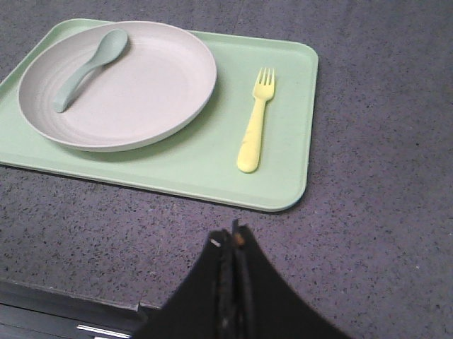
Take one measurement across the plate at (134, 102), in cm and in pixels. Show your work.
True size ≈ 21.9 cm
Edges: (22, 113), (214, 61)
Apparent size = √((214 - 22)² + (113 - 61)²) = 199 px
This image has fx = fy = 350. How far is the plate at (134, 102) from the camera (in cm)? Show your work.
Distance = focal length · true size / apparent size = 350 · 21.9 / 199 = 38.5 cm
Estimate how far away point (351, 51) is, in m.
0.474
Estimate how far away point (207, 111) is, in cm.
40.7
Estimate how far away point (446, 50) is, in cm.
47.1
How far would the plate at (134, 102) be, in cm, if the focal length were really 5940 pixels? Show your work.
Distance = focal length · true size / apparent size = 5940 · 21.9 / 199 = 653.7 cm
